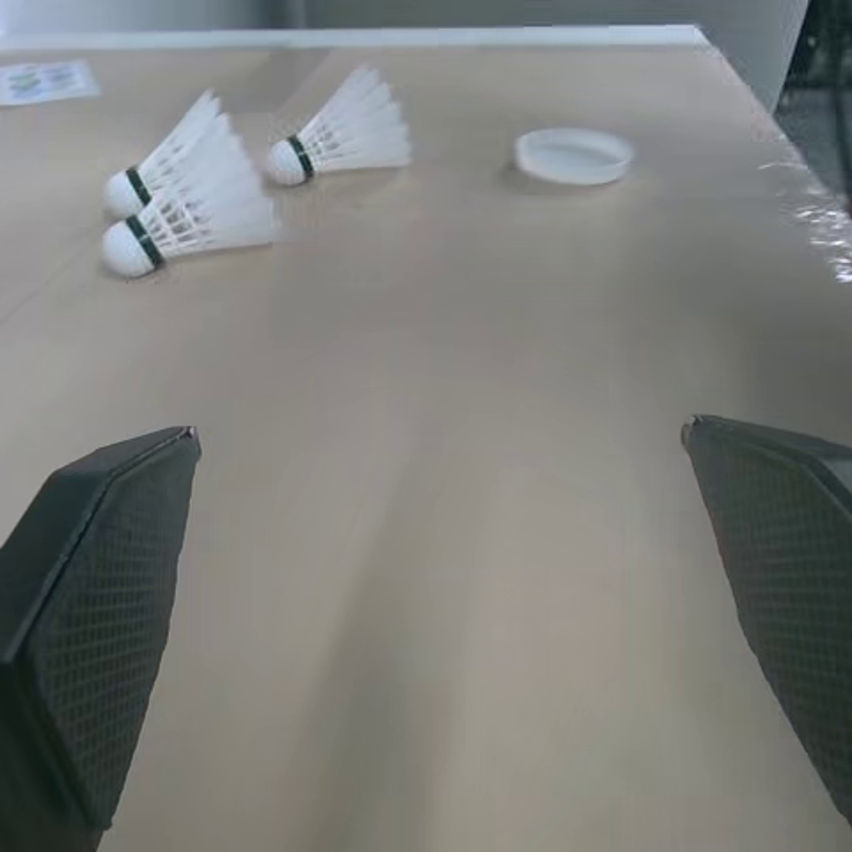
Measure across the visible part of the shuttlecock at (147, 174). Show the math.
True size ≈ 8.1 cm
Endpoints: (108, 210), (219, 110)
Size in pixels = √((219 − 108)² + (210 − 110)²) = 149 px
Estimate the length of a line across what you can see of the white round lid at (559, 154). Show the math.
True size ≈ 6.8 cm
Endpoints: (514, 150), (631, 162)
Size in pixels = √((631 − 514)² + (162 − 150)²) = 118 px
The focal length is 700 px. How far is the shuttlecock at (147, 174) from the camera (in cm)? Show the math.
Depth = focal length × true size ÷ size in pixels = 700 × 8.1 ÷ 149 = 38.1 cm
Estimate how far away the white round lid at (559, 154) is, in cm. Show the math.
Depth = focal length × true size ÷ size in pixels = 700 × 6.8 ÷ 118 = 40.3 cm
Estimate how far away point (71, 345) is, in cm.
28.7
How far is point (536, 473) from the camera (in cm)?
21.5
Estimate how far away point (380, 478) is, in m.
0.22
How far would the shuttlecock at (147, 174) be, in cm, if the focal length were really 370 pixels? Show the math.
Depth = focal length × true size ÷ size in pixels = 370 × 8.1 ÷ 149 = 20.1 cm
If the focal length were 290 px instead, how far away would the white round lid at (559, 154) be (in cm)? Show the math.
Depth = focal length × true size ÷ size in pixels = 290 × 6.8 ÷ 118 = 16.7 cm
